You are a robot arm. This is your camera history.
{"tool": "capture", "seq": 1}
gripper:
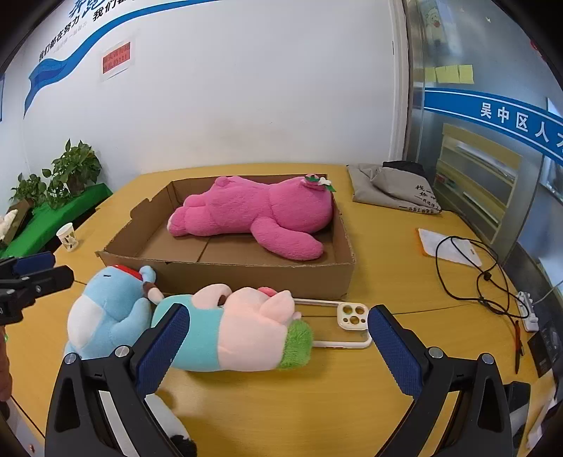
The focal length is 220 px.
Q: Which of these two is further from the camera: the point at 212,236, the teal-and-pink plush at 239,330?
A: the point at 212,236
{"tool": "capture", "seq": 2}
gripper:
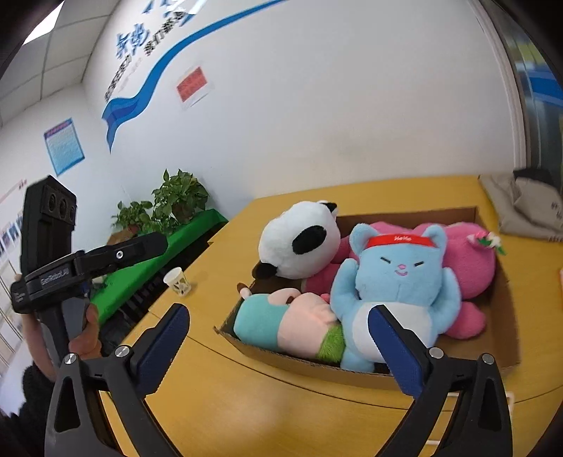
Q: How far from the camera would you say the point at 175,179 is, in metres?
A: 1.160 metres
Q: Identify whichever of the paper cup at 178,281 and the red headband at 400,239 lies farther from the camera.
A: the paper cup
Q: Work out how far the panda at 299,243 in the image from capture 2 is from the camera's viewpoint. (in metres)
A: 0.308 metres
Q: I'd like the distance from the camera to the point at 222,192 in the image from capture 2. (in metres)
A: 1.176 metres
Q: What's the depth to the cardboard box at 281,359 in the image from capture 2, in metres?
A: 0.254 metres
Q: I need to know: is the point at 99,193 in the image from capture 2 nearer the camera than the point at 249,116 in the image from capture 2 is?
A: no
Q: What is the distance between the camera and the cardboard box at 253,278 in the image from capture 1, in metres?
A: 0.287 metres
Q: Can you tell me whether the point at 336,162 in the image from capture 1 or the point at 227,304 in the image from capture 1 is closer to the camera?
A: the point at 227,304 in the image from capture 1
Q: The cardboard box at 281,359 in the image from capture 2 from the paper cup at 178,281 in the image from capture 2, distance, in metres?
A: 0.426 metres
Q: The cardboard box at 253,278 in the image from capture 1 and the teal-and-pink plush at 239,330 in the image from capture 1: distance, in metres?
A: 0.094 metres
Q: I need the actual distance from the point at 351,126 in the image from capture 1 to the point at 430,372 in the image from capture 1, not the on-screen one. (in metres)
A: 0.908 metres
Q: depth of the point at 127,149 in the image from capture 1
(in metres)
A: 0.846 metres
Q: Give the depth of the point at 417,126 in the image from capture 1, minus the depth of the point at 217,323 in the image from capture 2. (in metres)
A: 0.216 metres
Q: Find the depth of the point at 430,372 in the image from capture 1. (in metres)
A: 0.052 metres
